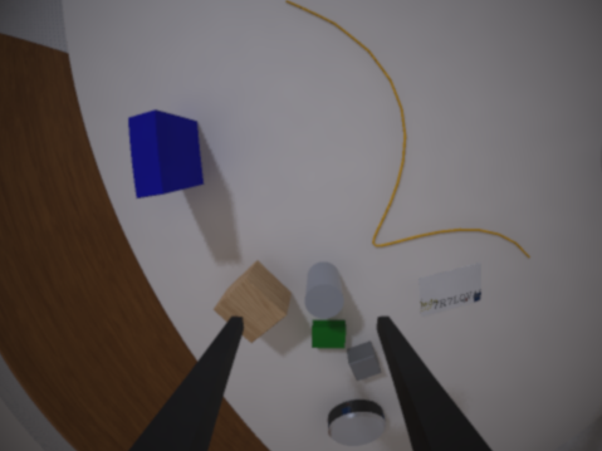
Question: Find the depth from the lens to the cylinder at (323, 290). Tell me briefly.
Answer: About 26.0 cm.

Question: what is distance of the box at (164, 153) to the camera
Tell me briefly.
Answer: 22.0 cm, roughly.

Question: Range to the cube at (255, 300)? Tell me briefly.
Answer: Roughly 27.3 cm.

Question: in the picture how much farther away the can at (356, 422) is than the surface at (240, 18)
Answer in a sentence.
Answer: The can at (356, 422) is 6.9 cm farther back.

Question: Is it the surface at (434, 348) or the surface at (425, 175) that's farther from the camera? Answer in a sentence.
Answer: I'd go with the surface at (434, 348).

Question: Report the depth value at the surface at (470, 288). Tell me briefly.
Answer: About 31.3 cm.

